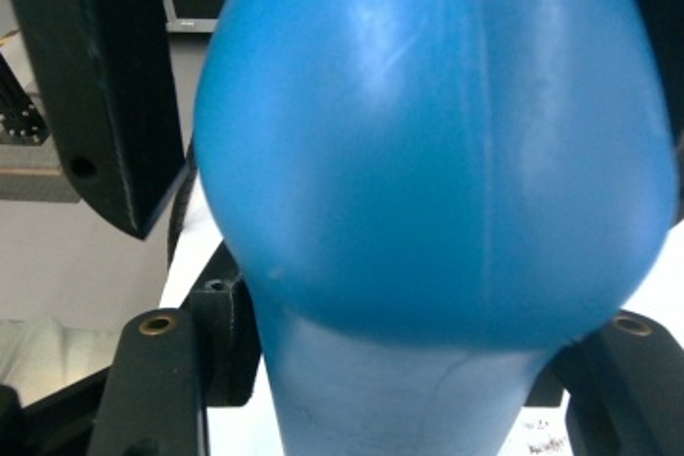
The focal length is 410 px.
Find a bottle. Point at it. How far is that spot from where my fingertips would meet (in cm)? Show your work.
Where the fingertips would meet: at (360, 251), depth ≈ 11.2 cm
Bottle: at (434, 137), depth ≈ 4.2 cm
Ahead = object depth - fingertip depth = 4.2 - 11.2 = -7.0 cm
Right of the fingertips ≈ 0.2 cm
Down from the fingertips ≈ -1.6 cm
Distance = √(ahead² + right² + down²) = √((-7.0)² + 0.2² + (-1.6)²) = 7.2 cm
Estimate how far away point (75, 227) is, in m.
1.18
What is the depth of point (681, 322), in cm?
27.0
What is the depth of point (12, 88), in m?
1.30
